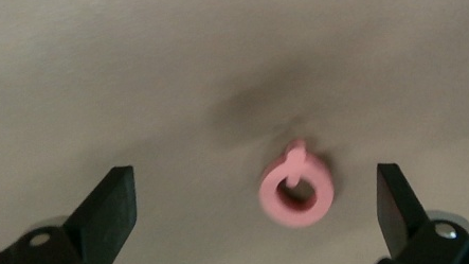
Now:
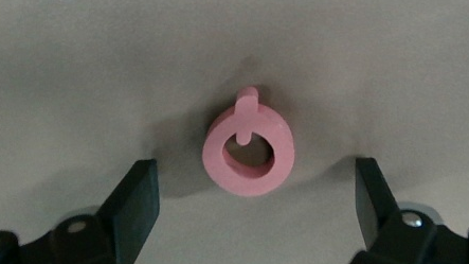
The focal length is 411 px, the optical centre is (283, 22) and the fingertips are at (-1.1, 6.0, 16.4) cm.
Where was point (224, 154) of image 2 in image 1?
[277, 193]
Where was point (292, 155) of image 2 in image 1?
[332, 194]
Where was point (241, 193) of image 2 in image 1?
[289, 224]
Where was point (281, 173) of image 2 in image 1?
[322, 208]
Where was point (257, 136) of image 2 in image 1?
[304, 179]
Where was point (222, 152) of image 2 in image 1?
[275, 191]
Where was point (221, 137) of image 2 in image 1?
[275, 179]
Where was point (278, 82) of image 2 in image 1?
[320, 135]
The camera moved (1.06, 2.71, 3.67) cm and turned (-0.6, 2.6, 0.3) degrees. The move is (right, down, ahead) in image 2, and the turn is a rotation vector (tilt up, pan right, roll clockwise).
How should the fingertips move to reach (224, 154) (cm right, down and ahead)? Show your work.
Match in image 1: (277, 193)
Lens distortion: small
With the camera's turn undone = (277, 193) rotated by (0.6, -2.6, -0.3) degrees = (259, 188)
Parallax in x = 259 - 224 = 35 px
Pixels from centre = 259 - 283 = -24 px
Depth = (focal length * move right - pixels from centre * move ahead) / parallax = (411 * 1.06 - (-24) * 3.67) / 35 = (435.66 - (-88.08)) / 35 = 523.74 / 35 = 15.0 cm
Right of the camera = (x - centre x) * depth / focal length = (224 - 283) * 15.0 / 411 = -2.2 cm
Down from the camera = (y - centre y) * depth / focal length = (154 - 22) * 15.0 / 411 = 4.8 cm
Offset = (right, down, depth) - fingertips = (-2.2, 4.8, 15.0) - (-1.1, 6.0, 16.4) = (-1.1, -1.2, -1.4) cm
If I closed now, would that point be between the fingertips? maybe
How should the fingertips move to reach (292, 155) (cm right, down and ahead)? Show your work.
Match in image 1: (332, 194)
Lens distortion: small
With the camera's turn undone = (332, 194) rotated by (0.6, -2.6, -0.3) degrees = (314, 188)
Parallax in y = 188 - 155 = 33 px
Pixels from centre = 188 - 22 = 166 px
Depth = (focal length * move down - pixels from centre * move ahead) / parallax = (411 * 2.71 - 166 * 3.67) / 33 = (1113.81 - 609.22) / 33 = 504.59 / 33 = 15.3 cm
Right of the camera = (x - centre x) * depth / focal length = (292 - 283) * 15.3 / 411 = 0.3 cm
Down from the camera = (y - centre y) * depth / focal length = (155 - 22) * 15.3 / 411 = 5.0 cm
Offset = (right, down, depth) - fingertips = (0.3, 5.0, 15.3) - (-1.1, 6.0, 16.4) = (1.4, -1.0, -1.1) cm
If I closed now, would that point be between the fingertips? maybe
